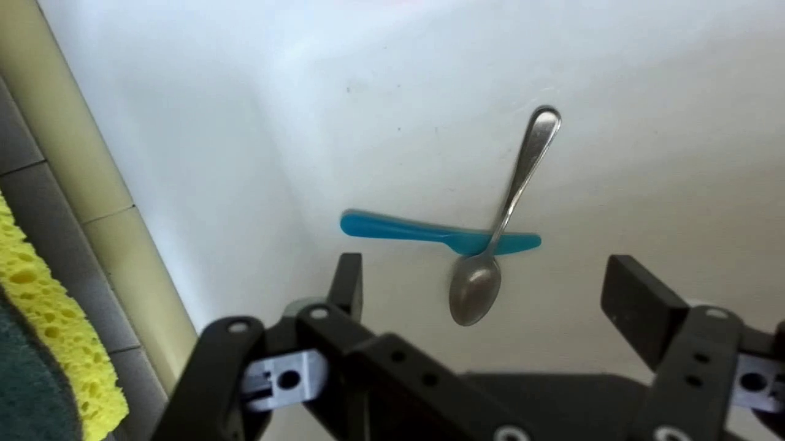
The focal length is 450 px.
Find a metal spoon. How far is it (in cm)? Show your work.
Position in the image: (475, 283)
Opposite edges: (460, 324), (540, 107)
Apparent size = sqrt((540 - 460)^2 + (324 - 107)^2) = 231 px
True size: about 19.7 cm
Distance from the camera = focal length * true size / apparent size = 450 * 19.7 / 231 = 38.4 cm
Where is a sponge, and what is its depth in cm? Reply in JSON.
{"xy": [50, 310], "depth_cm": 17.0}
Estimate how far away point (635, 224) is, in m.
0.38
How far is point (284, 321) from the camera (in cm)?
12.2
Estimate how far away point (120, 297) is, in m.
0.25
